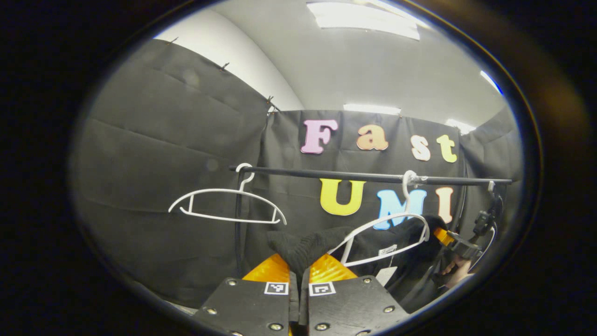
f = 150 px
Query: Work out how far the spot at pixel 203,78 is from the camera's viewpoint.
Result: The spot at pixel 203,78 sits about 69.7 centimetres away.
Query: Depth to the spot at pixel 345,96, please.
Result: It's 226.0 centimetres away.
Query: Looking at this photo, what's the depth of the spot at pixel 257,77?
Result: Its depth is about 135.6 centimetres.
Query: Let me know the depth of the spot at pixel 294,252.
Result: That's 10.3 centimetres.
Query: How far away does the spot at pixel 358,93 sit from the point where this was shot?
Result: Close to 210.8 centimetres.
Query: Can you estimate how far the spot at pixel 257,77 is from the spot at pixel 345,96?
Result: Straight line: 162.4 centimetres.
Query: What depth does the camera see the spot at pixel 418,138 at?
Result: It's roughly 80.6 centimetres from the lens.
